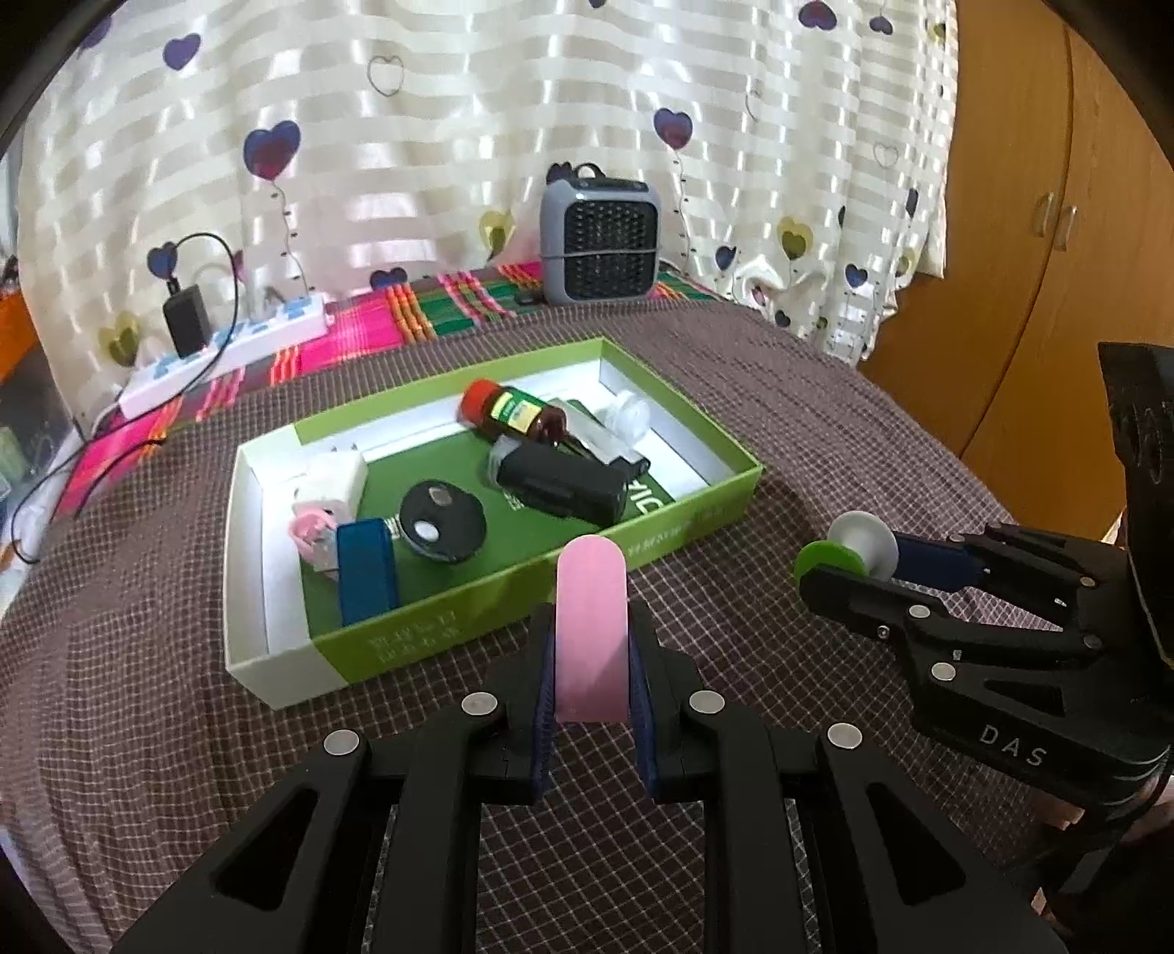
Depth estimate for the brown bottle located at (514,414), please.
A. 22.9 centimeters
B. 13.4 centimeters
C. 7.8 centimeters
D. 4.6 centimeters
A. 22.9 centimeters
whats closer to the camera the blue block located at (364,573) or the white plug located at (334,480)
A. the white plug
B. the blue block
B. the blue block
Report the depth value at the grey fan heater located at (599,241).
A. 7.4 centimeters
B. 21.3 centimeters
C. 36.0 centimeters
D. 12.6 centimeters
C. 36.0 centimeters
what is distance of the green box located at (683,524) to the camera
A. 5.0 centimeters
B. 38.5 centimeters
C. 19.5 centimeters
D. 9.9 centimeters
C. 19.5 centimeters
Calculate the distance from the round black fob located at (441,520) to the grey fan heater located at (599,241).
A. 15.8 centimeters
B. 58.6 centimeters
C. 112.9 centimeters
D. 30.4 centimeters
D. 30.4 centimeters
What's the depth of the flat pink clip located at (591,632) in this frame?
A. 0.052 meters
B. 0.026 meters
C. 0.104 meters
C. 0.104 meters
